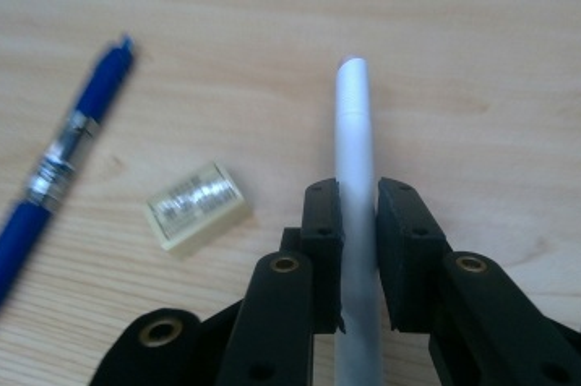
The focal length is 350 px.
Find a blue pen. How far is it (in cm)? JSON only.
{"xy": [59, 166], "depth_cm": 14.1}
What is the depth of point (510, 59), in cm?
16.2
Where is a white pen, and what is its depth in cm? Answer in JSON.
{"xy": [357, 344], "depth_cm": 8.6}
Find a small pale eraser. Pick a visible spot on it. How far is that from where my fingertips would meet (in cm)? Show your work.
Where the fingertips would meet: pixel (350, 214), depth ~ 11.2 cm
Small pale eraser: pixel (200, 206), depth ~ 12.4 cm
Ahead = object depth - fingertip depth = 12.4 - 11.2 = 1.2 cm
Right of the fingertips ~ -5.2 cm
Down from the fingertips ~ -0.2 cm
Distance = sqrt(ahead**2 + right**2 + down**2) = sqrt(1.2**2 + (-5.2)**2 + (-0.2)**2) = 5.3 cm
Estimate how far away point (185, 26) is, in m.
0.189
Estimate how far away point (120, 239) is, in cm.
13.4
